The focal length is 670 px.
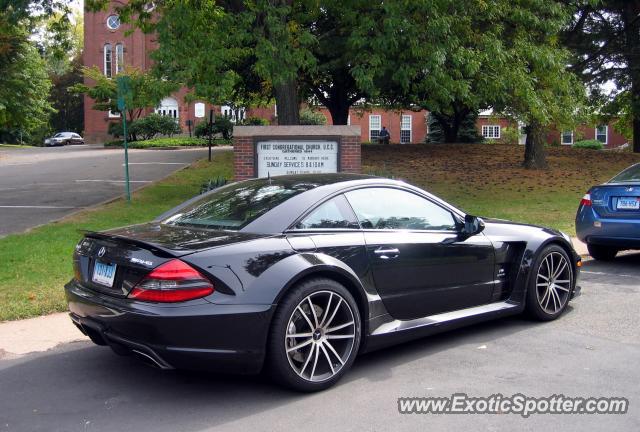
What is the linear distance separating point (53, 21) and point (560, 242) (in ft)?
50.5

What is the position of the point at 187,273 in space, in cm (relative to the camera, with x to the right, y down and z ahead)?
(-81, 35, 412)

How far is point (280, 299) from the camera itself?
4.28 m

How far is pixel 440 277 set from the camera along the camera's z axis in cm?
532

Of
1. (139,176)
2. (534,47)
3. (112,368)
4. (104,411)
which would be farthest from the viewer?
(139,176)

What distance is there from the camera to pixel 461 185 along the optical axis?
18.7m

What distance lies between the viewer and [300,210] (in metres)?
4.77

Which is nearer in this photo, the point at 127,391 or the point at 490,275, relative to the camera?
the point at 127,391

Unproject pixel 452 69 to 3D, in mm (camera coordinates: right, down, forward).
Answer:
(2864, -3167, 14500)

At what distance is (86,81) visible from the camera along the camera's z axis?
180 ft

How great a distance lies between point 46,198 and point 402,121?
44458 millimetres

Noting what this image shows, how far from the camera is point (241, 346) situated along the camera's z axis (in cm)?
415

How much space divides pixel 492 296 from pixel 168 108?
172ft

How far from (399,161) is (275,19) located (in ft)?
34.5

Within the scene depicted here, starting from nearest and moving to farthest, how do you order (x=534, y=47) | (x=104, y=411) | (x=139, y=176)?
(x=104, y=411), (x=534, y=47), (x=139, y=176)

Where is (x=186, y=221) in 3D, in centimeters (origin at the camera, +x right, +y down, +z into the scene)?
(-102, 4, 511)

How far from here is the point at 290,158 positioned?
12.6 m

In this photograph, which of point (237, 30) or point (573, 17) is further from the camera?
point (573, 17)

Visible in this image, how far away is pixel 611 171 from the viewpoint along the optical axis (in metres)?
21.8

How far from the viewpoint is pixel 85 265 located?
15.7 feet

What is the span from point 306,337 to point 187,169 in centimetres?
1833

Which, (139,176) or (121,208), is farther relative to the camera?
(139,176)

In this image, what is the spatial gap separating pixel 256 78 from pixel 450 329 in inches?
732
